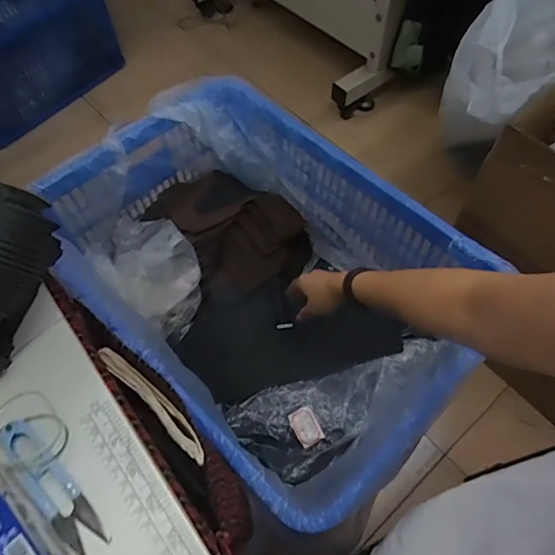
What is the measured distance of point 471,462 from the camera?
1.02 metres

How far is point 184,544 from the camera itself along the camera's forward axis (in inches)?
11.20

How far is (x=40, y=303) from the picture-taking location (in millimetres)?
368

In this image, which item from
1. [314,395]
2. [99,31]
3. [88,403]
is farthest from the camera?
[99,31]

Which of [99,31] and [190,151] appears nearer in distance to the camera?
[190,151]

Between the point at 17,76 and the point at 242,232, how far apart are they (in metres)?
1.12

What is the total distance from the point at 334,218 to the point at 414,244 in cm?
16.3

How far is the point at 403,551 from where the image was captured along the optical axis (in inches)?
17.00

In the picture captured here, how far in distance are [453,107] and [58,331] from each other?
79.9cm

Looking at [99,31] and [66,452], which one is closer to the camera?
[66,452]

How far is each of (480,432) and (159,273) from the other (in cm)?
78.7

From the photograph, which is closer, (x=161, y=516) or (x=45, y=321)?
(x=161, y=516)

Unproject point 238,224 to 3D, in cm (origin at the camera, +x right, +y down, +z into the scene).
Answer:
(-6.3, -8.7, 76.9)

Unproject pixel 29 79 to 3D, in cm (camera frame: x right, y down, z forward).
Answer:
(-76.1, -60.8, 148.1)

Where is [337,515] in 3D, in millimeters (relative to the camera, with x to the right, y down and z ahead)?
(58, 228, 443)

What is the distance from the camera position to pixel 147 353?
0.54 metres

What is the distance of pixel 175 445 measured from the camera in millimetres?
381

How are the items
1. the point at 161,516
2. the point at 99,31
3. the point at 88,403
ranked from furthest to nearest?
the point at 99,31
the point at 88,403
the point at 161,516

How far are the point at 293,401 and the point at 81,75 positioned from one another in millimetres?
1437

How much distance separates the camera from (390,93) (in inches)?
62.80

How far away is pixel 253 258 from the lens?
76.6 centimetres

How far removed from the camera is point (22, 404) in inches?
13.12

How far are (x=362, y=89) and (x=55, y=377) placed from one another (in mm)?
1385
